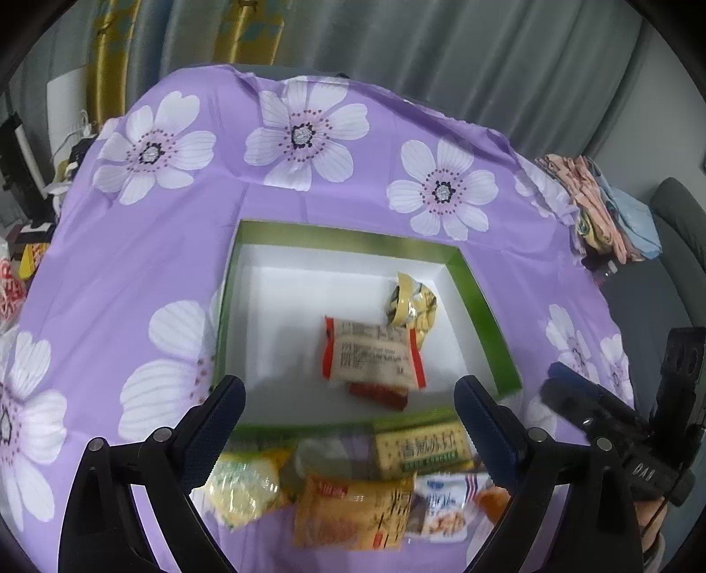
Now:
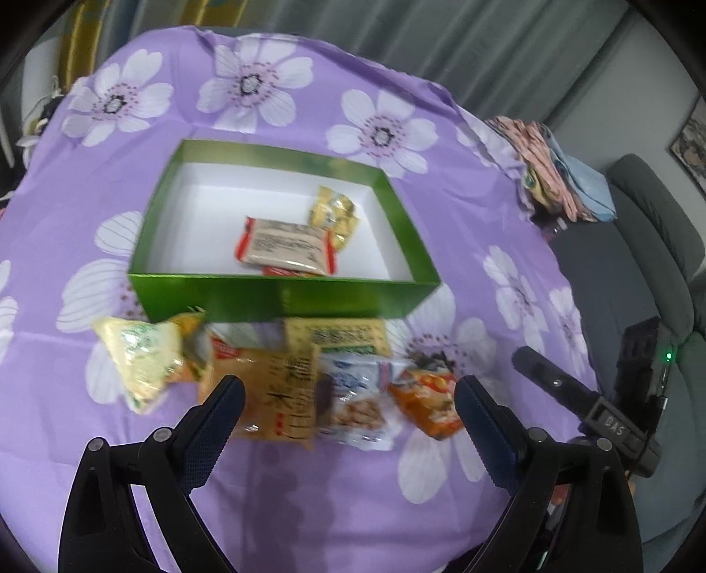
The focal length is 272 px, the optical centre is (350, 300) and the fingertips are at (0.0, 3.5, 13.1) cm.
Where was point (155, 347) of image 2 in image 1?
[252, 482]
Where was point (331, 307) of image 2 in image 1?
[418, 419]
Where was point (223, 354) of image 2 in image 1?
[325, 492]
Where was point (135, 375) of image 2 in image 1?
[231, 506]
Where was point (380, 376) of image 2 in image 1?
[467, 492]
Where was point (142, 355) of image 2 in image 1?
[239, 490]
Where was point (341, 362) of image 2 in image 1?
[434, 483]
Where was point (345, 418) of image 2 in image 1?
[434, 527]
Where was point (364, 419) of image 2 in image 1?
[449, 526]
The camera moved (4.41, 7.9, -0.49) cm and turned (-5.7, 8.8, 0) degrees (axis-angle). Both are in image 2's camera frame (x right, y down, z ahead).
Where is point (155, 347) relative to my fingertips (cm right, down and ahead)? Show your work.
Same point in image 1: (252, 482)
Lens distortion: too large to triangulate
Estimated depth ~ 15.1 cm
Right of the camera ~ -13.5 cm
Down from the camera ~ 3.2 cm
Offset = (right, down, depth) - fingertips = (-13.5, 3.2, 15.1) - (0.0, 3.5, 13.1) = (-13.5, -0.3, 2.0) cm
Would closing now pinch that exact spot? no
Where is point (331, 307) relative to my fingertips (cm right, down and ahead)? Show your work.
Same point in image 1: (418, 419)
Lens distortion: too large to triangulate
Estimated depth ~ 24.1 cm
Right of the camera = (x - centre x) * depth / focal length = (331 - 350) * 24.1 / 272 = -1.7 cm
Down from the camera = (y - centre y) * depth / focal length = (307 - 300) * 24.1 / 272 = 0.6 cm
Offset = (right, down, depth) - fingertips = (-1.7, 0.6, 24.1) - (0.0, 3.5, 13.1) = (-1.7, -2.9, 11.0) cm
Would closing now pinch that exact spot? no
